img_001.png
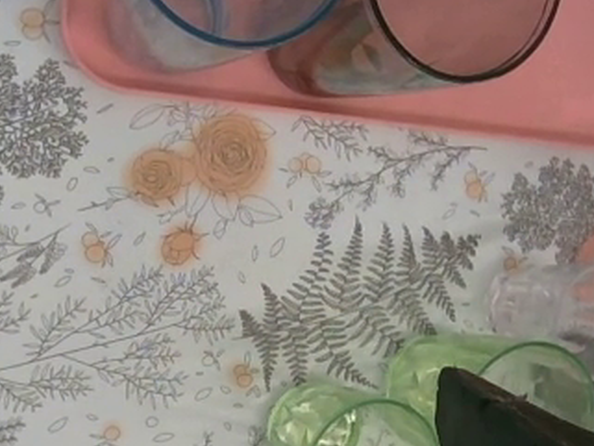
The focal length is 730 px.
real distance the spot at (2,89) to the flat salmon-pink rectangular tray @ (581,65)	34.3 centimetres
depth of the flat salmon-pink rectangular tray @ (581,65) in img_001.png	47.7 centimetres
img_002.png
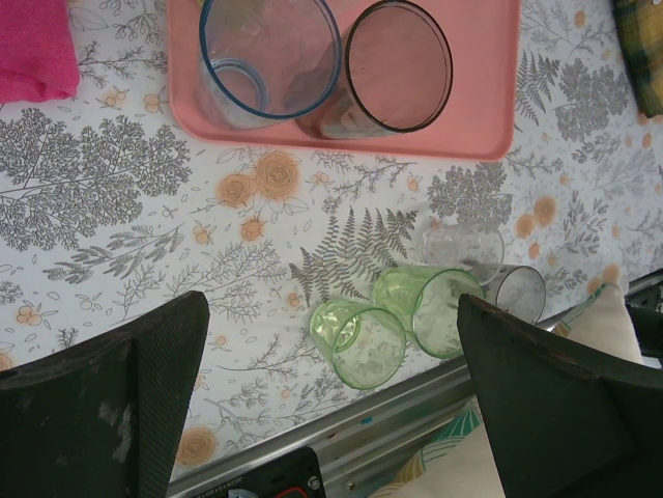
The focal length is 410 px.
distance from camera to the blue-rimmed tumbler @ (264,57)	33.0 centimetres
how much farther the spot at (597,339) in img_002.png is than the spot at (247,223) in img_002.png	7.4 centimetres
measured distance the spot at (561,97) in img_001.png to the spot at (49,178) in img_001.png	31.1 centimetres
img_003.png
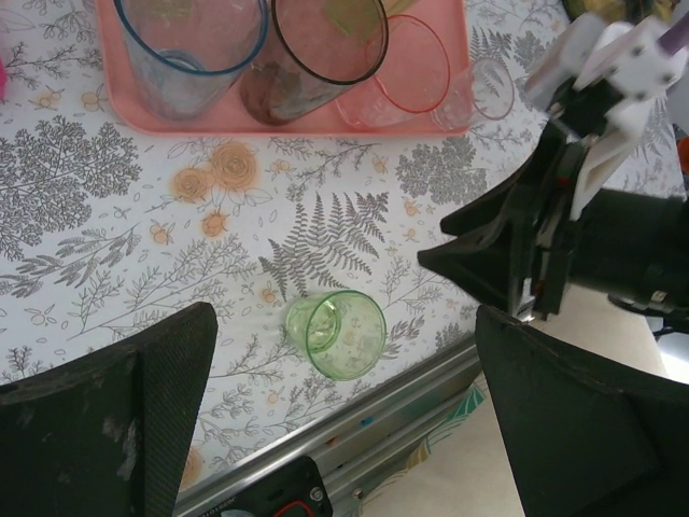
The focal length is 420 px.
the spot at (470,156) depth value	50.5 centimetres
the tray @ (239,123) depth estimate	38.2 centimetres
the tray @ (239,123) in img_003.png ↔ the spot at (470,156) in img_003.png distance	27.7 centimetres
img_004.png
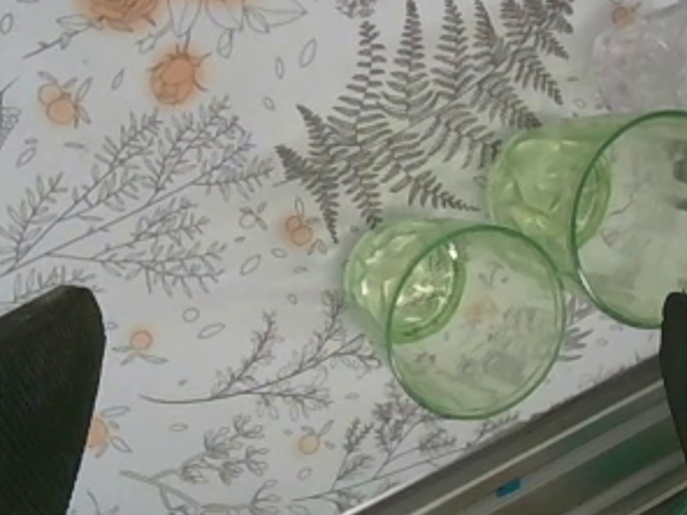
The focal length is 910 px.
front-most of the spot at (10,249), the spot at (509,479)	the spot at (10,249)
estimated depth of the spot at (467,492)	44.2 centimetres
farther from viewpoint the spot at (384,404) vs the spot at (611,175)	the spot at (384,404)
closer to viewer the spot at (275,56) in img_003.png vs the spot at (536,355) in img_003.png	the spot at (536,355) in img_003.png
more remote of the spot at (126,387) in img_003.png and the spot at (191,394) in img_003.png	the spot at (191,394) in img_003.png
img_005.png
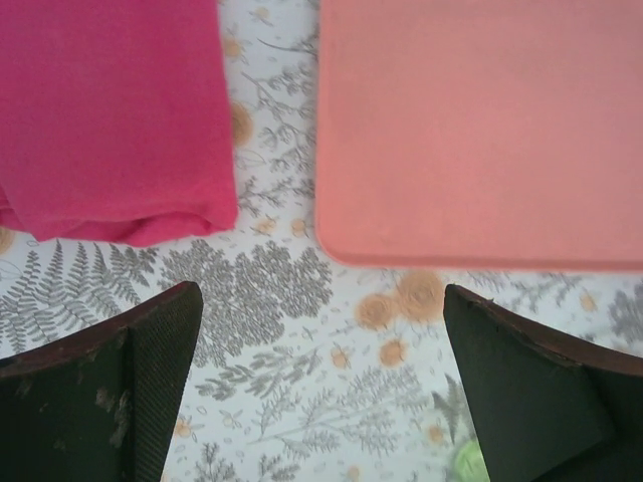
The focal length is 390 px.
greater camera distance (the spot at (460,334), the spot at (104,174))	the spot at (104,174)
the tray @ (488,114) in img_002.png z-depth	47.2 centimetres
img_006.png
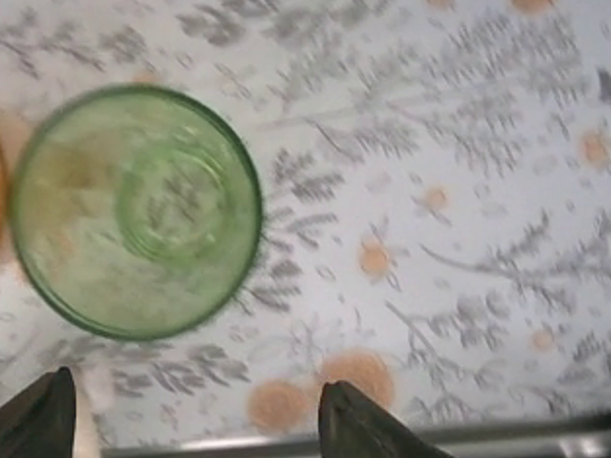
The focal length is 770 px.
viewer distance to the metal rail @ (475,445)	39.9 centimetres
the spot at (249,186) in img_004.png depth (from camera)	37.8 centimetres
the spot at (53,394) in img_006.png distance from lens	12.6 centimetres
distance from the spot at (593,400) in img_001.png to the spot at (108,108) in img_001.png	28.7 centimetres
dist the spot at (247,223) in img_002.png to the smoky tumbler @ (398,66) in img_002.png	18.5 centimetres
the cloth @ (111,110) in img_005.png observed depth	28.3 centimetres
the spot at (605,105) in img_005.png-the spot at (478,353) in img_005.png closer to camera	the spot at (478,353) in img_005.png
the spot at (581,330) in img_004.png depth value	44.5 centimetres
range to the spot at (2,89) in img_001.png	35.1 centimetres
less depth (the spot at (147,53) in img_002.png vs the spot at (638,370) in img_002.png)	the spot at (638,370) in img_002.png
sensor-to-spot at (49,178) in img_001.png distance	36.1 centimetres
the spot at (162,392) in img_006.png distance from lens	38.8 centimetres
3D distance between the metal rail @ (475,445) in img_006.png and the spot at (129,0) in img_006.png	28.2 centimetres
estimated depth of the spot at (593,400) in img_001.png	37.7 centimetres
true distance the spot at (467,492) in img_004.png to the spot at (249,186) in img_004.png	18.4 centimetres
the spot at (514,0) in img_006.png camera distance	38.8 centimetres
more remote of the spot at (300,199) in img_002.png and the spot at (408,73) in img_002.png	the spot at (300,199) in img_002.png
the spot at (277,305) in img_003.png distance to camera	39.8 centimetres
